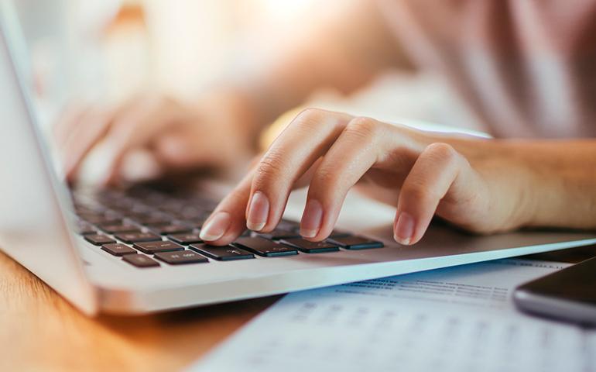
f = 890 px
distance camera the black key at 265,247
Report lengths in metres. I'd estimate 0.338 meters.
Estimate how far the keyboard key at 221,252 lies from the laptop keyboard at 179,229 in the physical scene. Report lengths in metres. Approximately 0.066 meters.
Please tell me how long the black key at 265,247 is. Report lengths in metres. I'd put the black key at 265,247 at 0.025 meters.
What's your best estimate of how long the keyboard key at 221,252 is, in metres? I'd put the keyboard key at 221,252 at 0.024 meters.
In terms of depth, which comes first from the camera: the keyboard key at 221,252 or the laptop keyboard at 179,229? It's the keyboard key.
